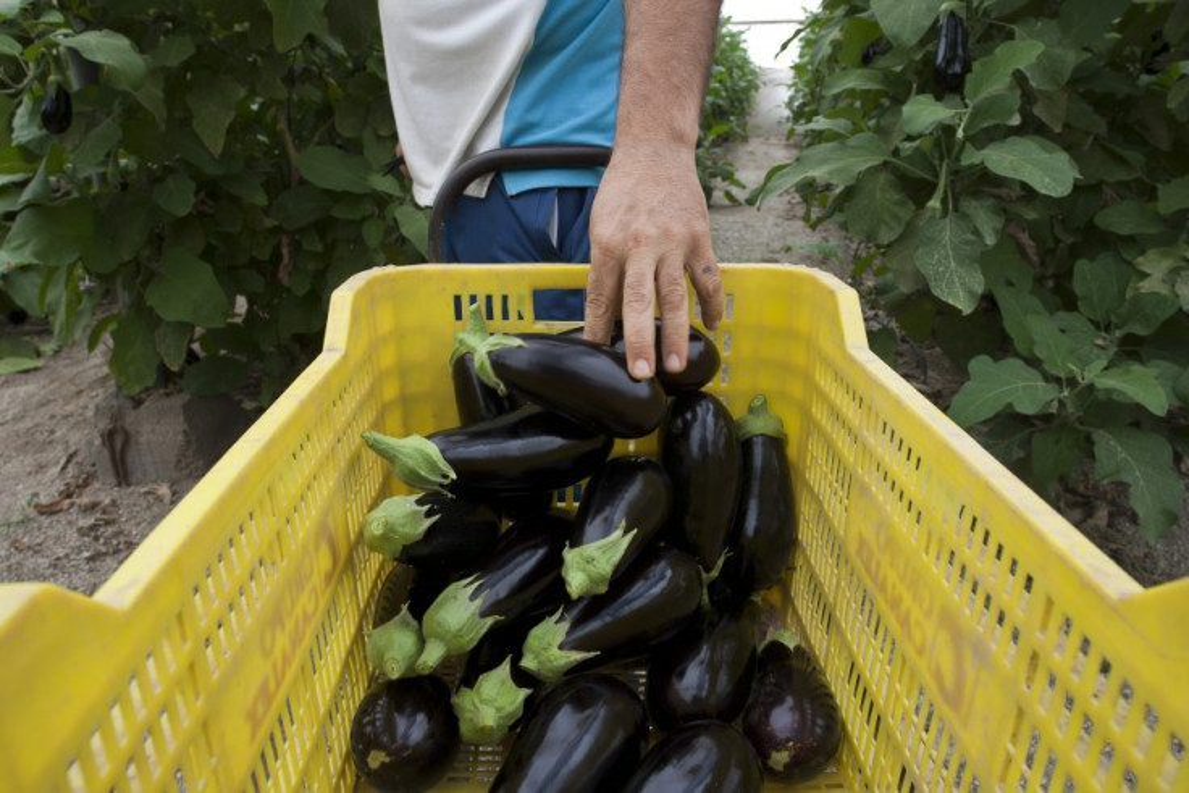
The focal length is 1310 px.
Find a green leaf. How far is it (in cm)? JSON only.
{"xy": [827, 163], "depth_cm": 157.3}
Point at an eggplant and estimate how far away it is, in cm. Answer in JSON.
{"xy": [496, 454], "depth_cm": 101.7}
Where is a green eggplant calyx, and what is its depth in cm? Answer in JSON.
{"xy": [453, 624], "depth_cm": 95.6}
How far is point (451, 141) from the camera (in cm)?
128.9
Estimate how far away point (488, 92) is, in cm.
123.1
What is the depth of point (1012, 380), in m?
1.38
